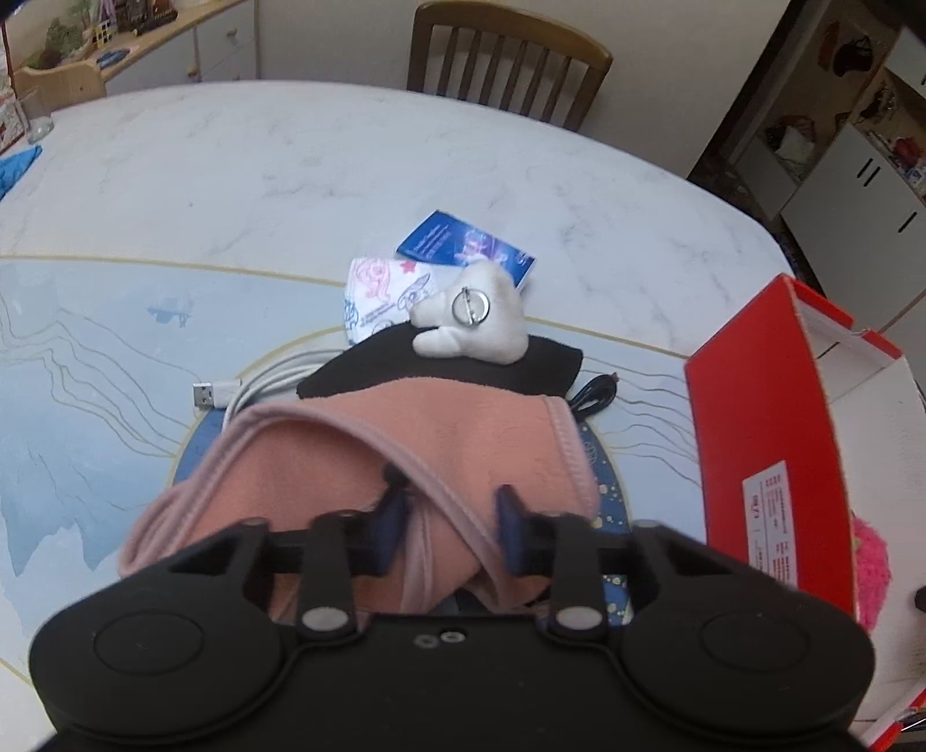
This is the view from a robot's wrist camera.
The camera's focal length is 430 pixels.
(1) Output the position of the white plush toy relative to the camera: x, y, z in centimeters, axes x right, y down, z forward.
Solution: (0.9, -3.6, 20.1)
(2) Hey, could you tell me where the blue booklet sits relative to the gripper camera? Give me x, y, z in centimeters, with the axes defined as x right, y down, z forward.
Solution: (0.0, -9.3, 24.8)
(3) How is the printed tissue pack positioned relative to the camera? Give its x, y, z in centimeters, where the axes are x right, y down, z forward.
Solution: (-4.4, -5.4, 22.9)
